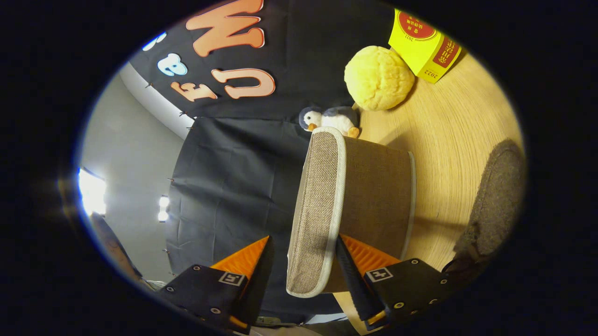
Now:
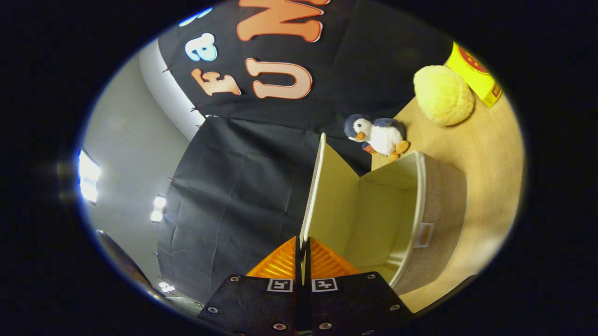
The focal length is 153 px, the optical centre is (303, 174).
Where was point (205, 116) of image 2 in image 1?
[194, 118]
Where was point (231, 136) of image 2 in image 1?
[218, 133]
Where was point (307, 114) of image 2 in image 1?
[280, 107]
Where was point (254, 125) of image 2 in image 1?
[237, 121]
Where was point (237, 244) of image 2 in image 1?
[232, 231]
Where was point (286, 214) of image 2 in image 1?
[271, 200]
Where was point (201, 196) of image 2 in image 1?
[198, 191]
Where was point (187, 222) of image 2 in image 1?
[189, 216]
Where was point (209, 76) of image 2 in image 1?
[186, 86]
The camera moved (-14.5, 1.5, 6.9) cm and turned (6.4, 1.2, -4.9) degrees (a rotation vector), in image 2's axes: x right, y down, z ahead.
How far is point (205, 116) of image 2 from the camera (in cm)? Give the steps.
In image 1: (194, 118)
Lens distortion: too large to triangulate
Depth by eye ~ 109.4 cm
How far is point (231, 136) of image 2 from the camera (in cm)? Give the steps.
In image 1: (218, 133)
Lens distortion: too large to triangulate
Depth by eye ~ 100.5 cm
